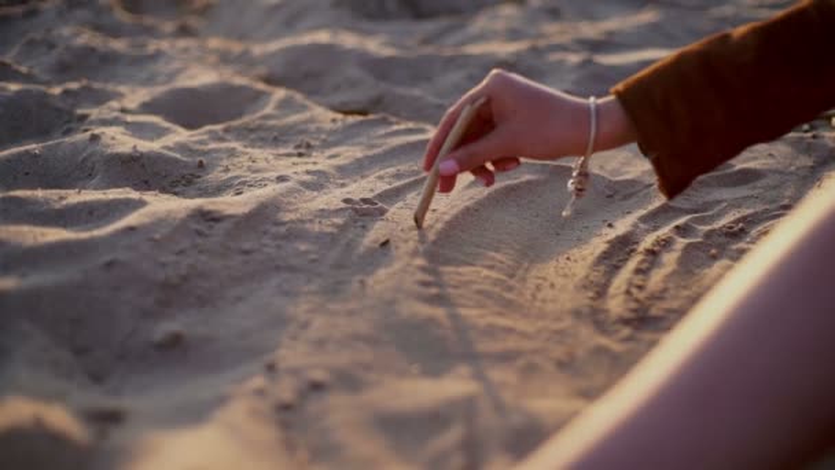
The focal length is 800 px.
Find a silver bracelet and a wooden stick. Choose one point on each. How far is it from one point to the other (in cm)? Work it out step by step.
Silver bracelet: at (582, 162), depth ≈ 65.8 cm
Wooden stick: at (442, 155), depth ≈ 64.6 cm
Gap in the image plane ≈ 11.6 cm
Depth gap = 65.8 − 64.6 = 1.2 cm
Distance = √(gap in the image plane² + depth gap²) = √(11.6² + 1.2²) = 11.7 cm
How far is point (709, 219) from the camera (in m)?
0.78
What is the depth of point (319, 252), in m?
0.67
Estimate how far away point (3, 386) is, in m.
0.51
